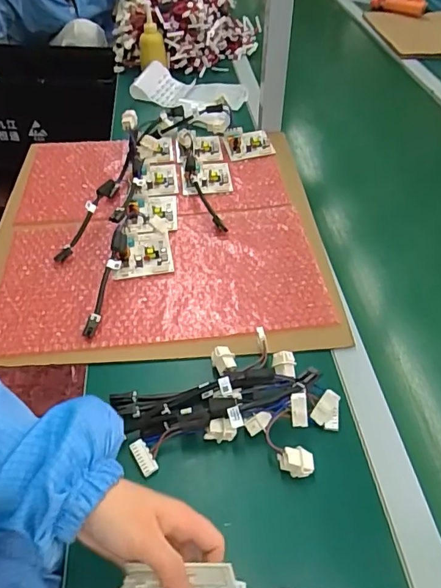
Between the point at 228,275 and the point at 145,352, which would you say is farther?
the point at 228,275

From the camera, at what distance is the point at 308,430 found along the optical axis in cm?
51.5

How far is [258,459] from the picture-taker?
508 mm

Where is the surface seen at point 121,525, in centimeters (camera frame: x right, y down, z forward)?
(-6.3, 14.6, 31.0)

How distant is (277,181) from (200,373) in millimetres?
398

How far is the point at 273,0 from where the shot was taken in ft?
3.244

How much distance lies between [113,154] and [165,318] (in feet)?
1.353

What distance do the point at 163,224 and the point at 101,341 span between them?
196 mm

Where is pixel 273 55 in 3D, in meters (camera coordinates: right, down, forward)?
(0.126, -0.559, 1.101)

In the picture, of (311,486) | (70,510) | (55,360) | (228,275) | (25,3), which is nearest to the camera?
(70,510)

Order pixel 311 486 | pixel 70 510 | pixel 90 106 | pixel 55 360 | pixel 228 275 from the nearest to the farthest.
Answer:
pixel 70 510 → pixel 311 486 → pixel 55 360 → pixel 228 275 → pixel 90 106

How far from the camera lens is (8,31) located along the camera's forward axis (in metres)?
1.553

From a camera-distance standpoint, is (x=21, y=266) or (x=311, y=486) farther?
(x=21, y=266)

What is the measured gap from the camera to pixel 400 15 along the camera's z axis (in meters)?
1.684

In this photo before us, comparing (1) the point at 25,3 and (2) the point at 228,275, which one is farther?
(1) the point at 25,3

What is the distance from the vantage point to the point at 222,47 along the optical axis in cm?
126.7

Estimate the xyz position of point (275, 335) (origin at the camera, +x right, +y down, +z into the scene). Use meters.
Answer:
(0.069, 0.051, 0.605)

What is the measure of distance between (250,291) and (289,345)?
0.321ft

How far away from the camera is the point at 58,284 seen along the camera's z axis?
0.654 metres

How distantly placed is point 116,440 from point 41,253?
42.2cm

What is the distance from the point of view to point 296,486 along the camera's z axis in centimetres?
49.0

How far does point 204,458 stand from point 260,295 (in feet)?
0.753

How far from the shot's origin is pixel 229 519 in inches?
18.41
